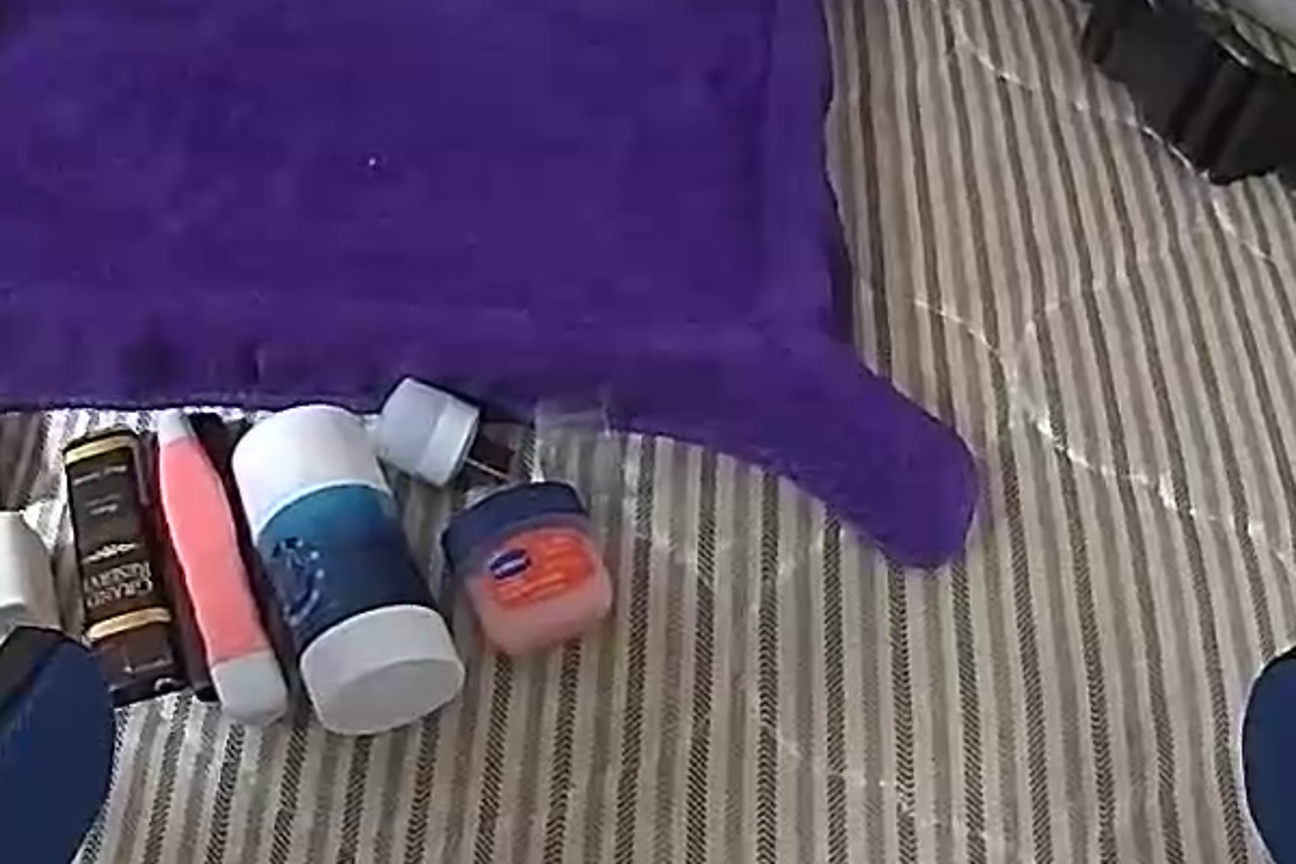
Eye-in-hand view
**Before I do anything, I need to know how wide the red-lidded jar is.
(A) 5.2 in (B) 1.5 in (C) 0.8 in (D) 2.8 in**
B

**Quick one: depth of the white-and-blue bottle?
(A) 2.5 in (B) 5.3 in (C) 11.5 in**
C

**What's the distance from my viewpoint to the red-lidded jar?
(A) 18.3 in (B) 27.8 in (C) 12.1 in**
C

